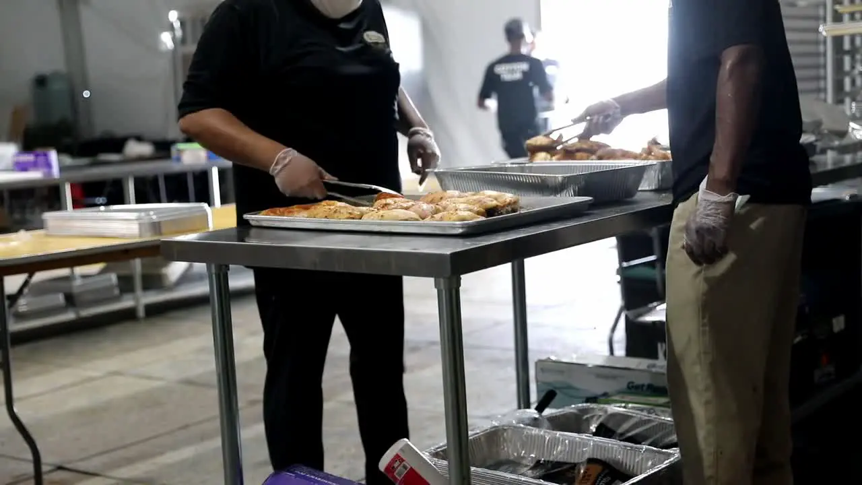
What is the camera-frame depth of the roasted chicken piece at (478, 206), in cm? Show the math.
Opposite edges: (449, 209), (517, 209)
Physical size across the view ≈ 13.3 cm
Apparent size = 517 - 449 = 68 px
Focal length ≈ 950 px
Distance = focal length · physical size / apparent size = 950 · 13.3 / 68 = 185.8 cm
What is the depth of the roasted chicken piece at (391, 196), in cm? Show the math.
Opposite edges: (375, 199), (403, 196)
Physical size across the view ≈ 6.4 cm
Apparent size = √((403 - 375)² + (199 - 196)²) = 28 px
Distance = focal length · physical size / apparent size = 950 · 6.4 / 28 = 217.1 cm
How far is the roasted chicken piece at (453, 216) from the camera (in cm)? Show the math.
Opposite edges: (430, 216), (484, 216)
Physical size across the view ≈ 10.1 cm
Apparent size = 484 - 430 = 54 px
Distance = focal length · physical size / apparent size = 950 · 10.1 / 54 = 177.7 cm
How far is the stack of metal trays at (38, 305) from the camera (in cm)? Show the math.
Opposite edges: (12, 309), (66, 305)
Physical size across the view ≈ 33.5 cm
Apparent size = √((66 - 12)² + (309 - 305)²) = 54 px
Distance = focal length · physical size / apparent size = 950 · 33.5 / 54 = 589.4 cm
